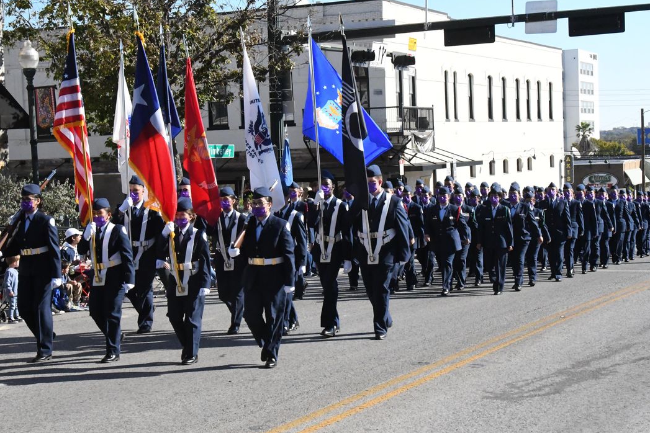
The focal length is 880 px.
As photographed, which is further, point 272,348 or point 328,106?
point 328,106

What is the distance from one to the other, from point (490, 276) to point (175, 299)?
8165 mm

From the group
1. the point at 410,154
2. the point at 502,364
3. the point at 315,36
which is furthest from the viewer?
the point at 410,154

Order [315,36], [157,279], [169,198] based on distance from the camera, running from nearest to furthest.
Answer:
[169,198], [157,279], [315,36]

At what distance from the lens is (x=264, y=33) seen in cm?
3151

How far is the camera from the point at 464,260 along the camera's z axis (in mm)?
16640

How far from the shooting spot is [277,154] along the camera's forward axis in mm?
17672

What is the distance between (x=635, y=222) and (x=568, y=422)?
17806 mm

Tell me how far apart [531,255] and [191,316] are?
933cm

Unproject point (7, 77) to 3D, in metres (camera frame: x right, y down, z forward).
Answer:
(-12.78, -5.60, 35.64)

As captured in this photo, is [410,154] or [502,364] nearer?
[502,364]

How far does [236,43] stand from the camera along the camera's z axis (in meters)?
19.1

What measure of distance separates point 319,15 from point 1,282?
23.8 m

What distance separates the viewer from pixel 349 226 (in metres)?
11.7

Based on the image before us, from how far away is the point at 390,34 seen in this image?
62.3 feet

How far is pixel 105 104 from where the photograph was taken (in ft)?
62.1

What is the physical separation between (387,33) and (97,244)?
34.0 feet

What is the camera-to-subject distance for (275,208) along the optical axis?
11788 millimetres

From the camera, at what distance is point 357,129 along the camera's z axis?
38.4 feet

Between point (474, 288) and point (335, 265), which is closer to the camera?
point (335, 265)

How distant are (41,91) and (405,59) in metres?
12.0

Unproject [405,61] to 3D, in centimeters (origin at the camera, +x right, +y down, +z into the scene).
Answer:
(253, -486, 2772)

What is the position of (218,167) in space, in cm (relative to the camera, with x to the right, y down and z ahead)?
(-430, -200, 3584)
